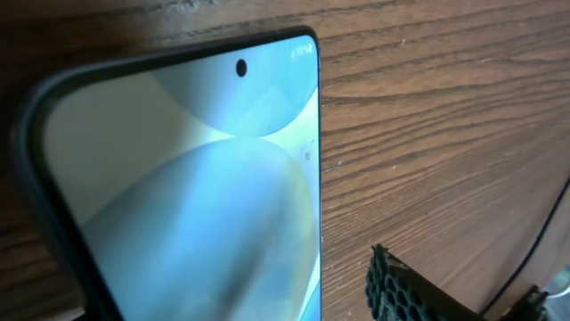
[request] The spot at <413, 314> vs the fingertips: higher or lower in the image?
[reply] In the image, the spot at <413, 314> appears lower than the fingertips.
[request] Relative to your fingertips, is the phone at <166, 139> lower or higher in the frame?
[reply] The phone at <166, 139> is higher in the frame.
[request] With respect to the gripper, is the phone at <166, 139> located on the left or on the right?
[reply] Should be left.
